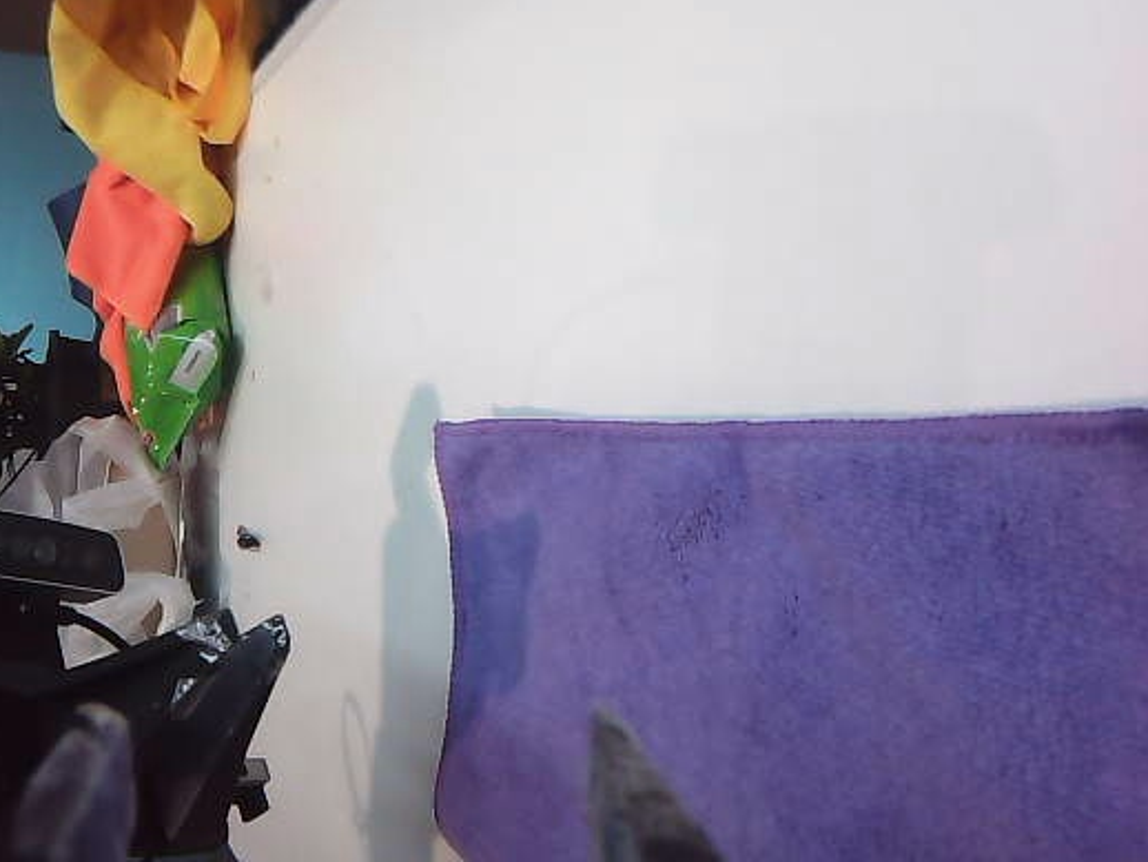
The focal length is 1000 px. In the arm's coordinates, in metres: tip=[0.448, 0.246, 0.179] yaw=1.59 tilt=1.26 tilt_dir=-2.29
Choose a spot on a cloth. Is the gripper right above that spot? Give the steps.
Cloth: at (798, 643)
Where the gripper would land: right of the image
Error right in the image ~ -0.088 m
Error up in the image ~ -0.011 m
Image right, in the arm's axes = (cos(yaw), sin(yaw)) = (cos(1.59), sin(1.59)) = (-0.019, 1.000)
Image up, in the arm's axes = (-sin(yaw), cos(yaw)) = (-1.000, -0.019)
Move = error right * image right + error up * image up = -0.088 * (-0.019, 1.000) + (-0.011) * (-1.000, -0.019) = (0.013, -0.088) m
New position = tip + move = (0.448, 0.246) + (0.013, -0.088) = (0.461, 0.158) m
Length of the move = sqrt(0.013**2 + (-0.088)**2) = 0.089 m
Lined up (within 0.02 m)? 0.089 >= 0.02, so no
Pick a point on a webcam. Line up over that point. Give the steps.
Webcam: at (16, 552)
Where the gripper would land: right of the image
Error right in the image ~ -0.288 m
Error up in the image ~ -0.004 m
Image right, in the arm's axes = (cos(yaw), sin(yaw)) = (cos(1.59), sin(1.59)) = (-0.019, 1.000)
Image up, in the arm's axes = (-sin(yaw), cos(yaw)) = (-1.000, -0.019)
Move = error right * image right + error up * image up = -0.288 * (-0.019, 1.000) + (-0.004) * (-1.000, -0.019) = (0.009, -0.288) m
New position = tip + move = (0.448, 0.246) + (0.009, -0.288) = (0.457, -0.042) m
Length of the move = sqrt(0.009**2 + (-0.288)**2) = 0.288 m
Already lined up (within 0.02 m)? 0.288 >= 0.02, so no
